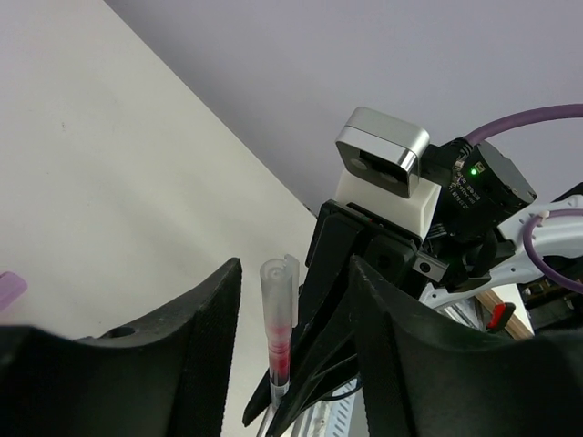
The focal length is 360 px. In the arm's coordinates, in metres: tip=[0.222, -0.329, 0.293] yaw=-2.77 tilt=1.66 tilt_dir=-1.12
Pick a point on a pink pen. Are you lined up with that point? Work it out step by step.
Pink pen: at (280, 273)
Spot straight below the gripper: (80, 428)
Offset right in the picture ≈ -0.013 m (measured parallel to the ground, though from here the point appears right of the landing spot)
Offset up in the picture ≈ -0.017 m (measured parallel to the ground, though from here the point appears above the landing spot)
Picture right, in the arm's axes = (cos(yaw), sin(yaw)) = (cos(-2.77), sin(-2.77)) = (-0.932, -0.363)
Picture up, in the arm's axes = (-sin(yaw), cos(yaw)) = (0.363, -0.932)
Move = offset right × picture right + offset up × picture up = -0.013 × (-0.932, -0.363) + (-0.017) × (0.363, -0.932) = (0.006, 0.021) m
Target = tip + move = (0.222, -0.329) + (0.006, 0.021) = (0.228, -0.308) m
Distance to move = √(0.006² + 0.021²) = 0.022 m
Lined up (within 0.02 m)? 0.022 ≥ 0.02, so no
